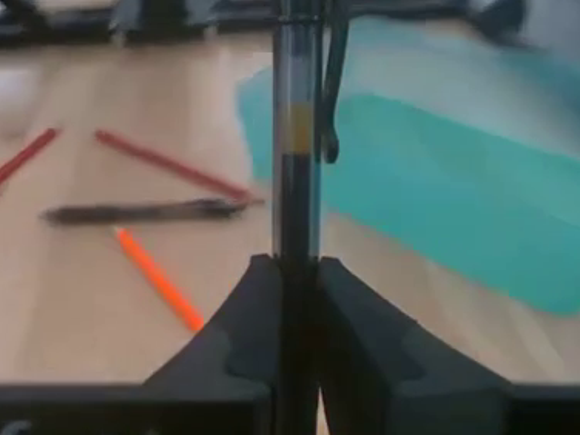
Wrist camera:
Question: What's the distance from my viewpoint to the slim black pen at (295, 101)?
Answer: Somewhere near 9.0 centimetres.

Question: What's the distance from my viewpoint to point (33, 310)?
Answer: Somewhere near 28.3 centimetres.

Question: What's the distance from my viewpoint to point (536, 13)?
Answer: Somewhere near 308.0 centimetres.

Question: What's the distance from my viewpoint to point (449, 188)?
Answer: Somewhere near 28.7 centimetres.

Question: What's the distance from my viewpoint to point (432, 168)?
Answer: Somewhere near 39.2 centimetres.

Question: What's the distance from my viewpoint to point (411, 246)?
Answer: Somewhere near 32.8 centimetres.

